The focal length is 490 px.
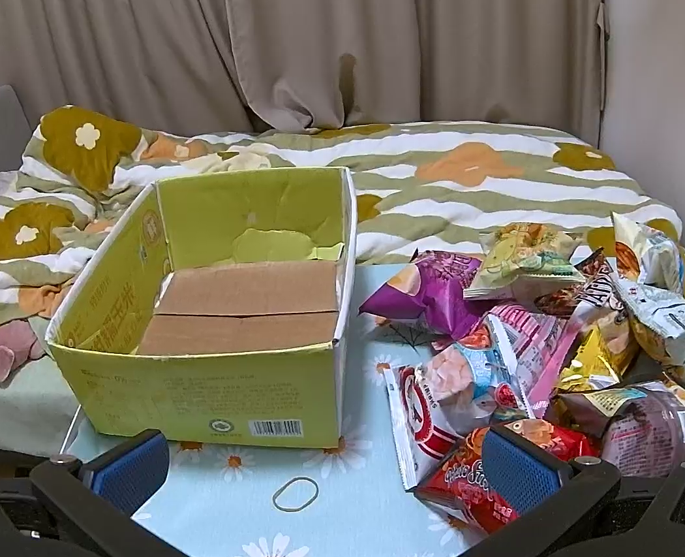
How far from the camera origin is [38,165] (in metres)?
1.179

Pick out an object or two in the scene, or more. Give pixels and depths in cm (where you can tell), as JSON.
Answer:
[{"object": "flowered quilt", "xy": [463, 175], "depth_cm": 117.8}, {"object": "open yellow-green cardboard box", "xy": [229, 325], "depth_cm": 52.7}, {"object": "light-blue daisy cloth", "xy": [229, 501], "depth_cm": 36.4}, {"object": "red bag", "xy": [470, 482], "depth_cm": 31.1}, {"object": "rubber band", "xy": [296, 492]}]

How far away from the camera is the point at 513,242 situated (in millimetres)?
446

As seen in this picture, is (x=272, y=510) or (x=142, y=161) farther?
(x=142, y=161)

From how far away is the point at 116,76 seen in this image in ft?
4.770

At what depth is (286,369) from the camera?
33.6 centimetres

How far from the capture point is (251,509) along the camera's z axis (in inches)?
14.15

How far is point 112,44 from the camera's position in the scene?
137.9cm

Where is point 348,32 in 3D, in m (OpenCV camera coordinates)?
(0.025, -0.756, 1.357)

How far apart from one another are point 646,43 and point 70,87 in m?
1.886

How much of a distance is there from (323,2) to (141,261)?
1.165 m

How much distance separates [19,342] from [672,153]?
1658mm

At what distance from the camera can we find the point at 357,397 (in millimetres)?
450

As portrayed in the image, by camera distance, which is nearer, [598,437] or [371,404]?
[598,437]

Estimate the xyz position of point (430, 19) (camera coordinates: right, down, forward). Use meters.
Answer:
(0.295, -0.857, 1.422)

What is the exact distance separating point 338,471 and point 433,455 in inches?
3.32

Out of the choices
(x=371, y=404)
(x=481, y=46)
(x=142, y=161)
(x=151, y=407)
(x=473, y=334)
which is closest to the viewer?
(x=151, y=407)

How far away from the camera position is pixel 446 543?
1.065 feet
